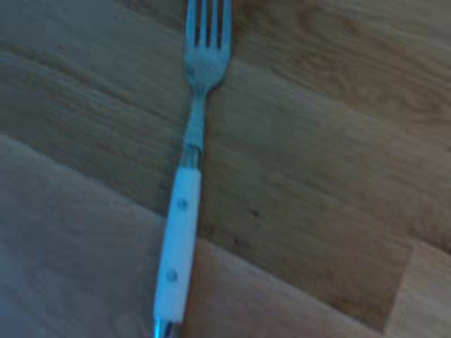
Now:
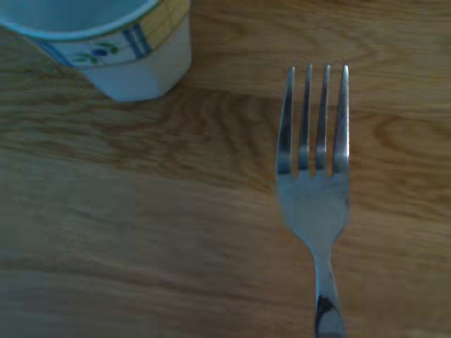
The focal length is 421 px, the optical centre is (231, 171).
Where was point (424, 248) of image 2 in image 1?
[302, 107]
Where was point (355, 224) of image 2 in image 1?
[257, 77]
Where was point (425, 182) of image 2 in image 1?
[322, 60]
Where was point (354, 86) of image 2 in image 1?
out of view
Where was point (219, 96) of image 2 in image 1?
out of view
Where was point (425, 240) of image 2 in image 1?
[305, 102]
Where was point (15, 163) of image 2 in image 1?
out of view
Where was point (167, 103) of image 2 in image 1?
out of view
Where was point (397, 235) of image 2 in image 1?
[285, 93]
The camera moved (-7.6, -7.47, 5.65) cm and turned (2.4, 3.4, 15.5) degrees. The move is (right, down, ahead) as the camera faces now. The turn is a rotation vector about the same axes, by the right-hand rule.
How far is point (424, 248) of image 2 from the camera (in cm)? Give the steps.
Match in image 1: (302, 107)
Lens distortion: small
With the camera's turn undone = (302, 107) rotated by (-2.4, -3.4, -15.5) degrees = (259, 112)
Parallax in x = 259 - 424 = -165 px
Pixels from centre = 259 - 231 = 28 px
Depth = (focal length · move right - pixels from centre · move ahead) / parallax = (421 · (-7.6) - 28 · 5.65) / (-165) = (-3199.6 - 158.2) / (-165) = -3357.8 / (-165) = 20.4 cm
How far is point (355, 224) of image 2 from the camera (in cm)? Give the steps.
Match in image 1: (257, 77)
Lens distortion: small
With the camera's turn undone = (257, 77) rotated by (-2.4, -3.4, -15.5) degrees = (209, 95)
Parallax in x = 209 - 355 = -146 px
Pixels from centre = 209 - 231 = -22 px
Depth = (focal length · move right - pixels from centre · move ahead) / parallax = (421 · (-7.6) - (-22) · 5.65) / (-146) = (-3199.6 - (-124.3)) / (-146) = -3075.3 / (-146) = 21.1 cm
